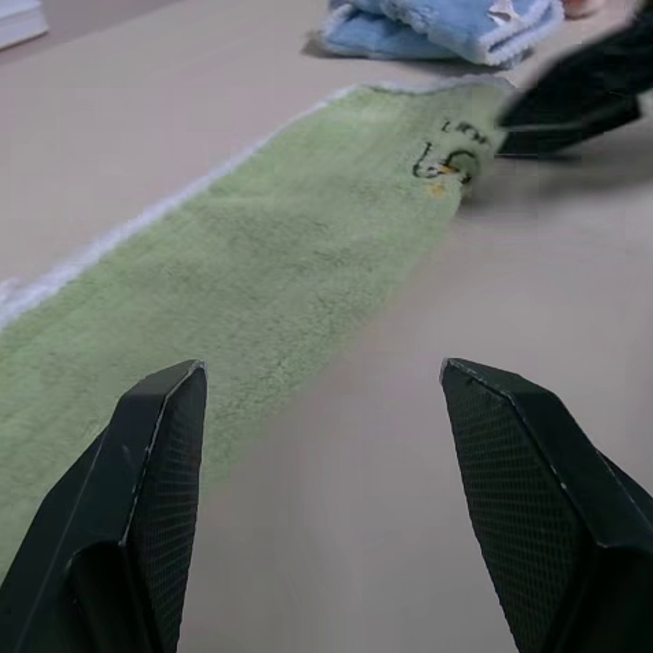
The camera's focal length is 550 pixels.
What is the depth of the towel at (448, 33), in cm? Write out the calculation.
Real size: about 15.9 cm
Endpoints: (318, 33), (550, 33)
Size in pixels = 550 - 318 = 232 px
Depth = focal length * real size / size in pixels = 550 * 15.9 / 232 = 37.7 cm
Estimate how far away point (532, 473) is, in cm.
6.9
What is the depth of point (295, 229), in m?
0.235
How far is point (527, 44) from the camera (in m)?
0.358
